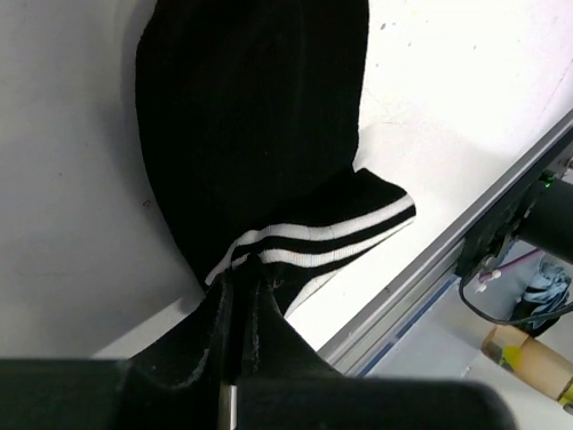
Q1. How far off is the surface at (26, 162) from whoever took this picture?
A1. roughly 9.1 cm

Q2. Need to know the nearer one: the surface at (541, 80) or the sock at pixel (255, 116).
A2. the sock at pixel (255, 116)

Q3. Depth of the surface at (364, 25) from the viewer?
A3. roughly 13.7 cm

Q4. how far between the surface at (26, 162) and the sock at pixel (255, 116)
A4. roughly 5.8 cm

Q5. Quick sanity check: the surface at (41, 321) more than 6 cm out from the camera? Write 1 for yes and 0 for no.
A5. 1

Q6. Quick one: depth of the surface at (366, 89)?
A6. roughly 16.9 cm

